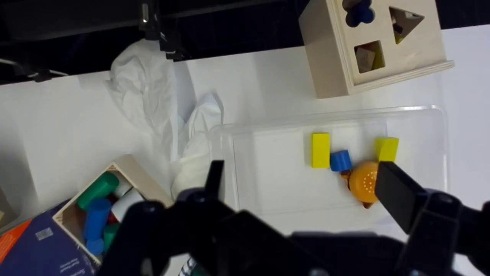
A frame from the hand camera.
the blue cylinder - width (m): 0.03
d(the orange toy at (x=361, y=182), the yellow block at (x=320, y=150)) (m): 0.08
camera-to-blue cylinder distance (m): 0.47
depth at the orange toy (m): 0.47
